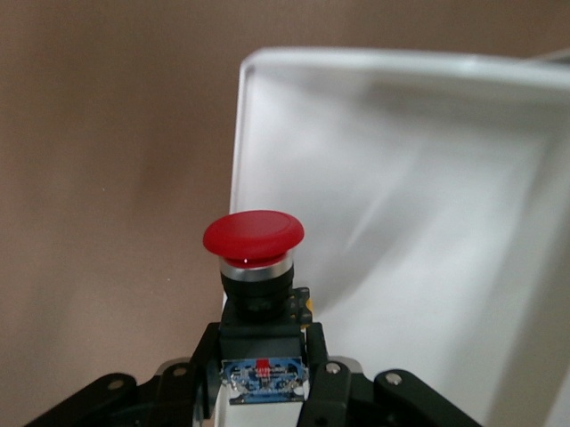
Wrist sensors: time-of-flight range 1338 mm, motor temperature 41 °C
If I'm looking through this camera, how far away is the button at column 254, row 258? -> 12.5 centimetres
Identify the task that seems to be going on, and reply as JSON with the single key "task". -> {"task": "holding or moving a push button with the gripper"}
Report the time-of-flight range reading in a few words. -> 1338 mm
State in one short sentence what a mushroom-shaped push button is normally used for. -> It is normally pressed to stop a machine quickly in an emergency.
What is the distance between the camera and point column 359, row 288? -> 29.0 centimetres
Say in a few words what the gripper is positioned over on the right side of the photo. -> A white tray or bin
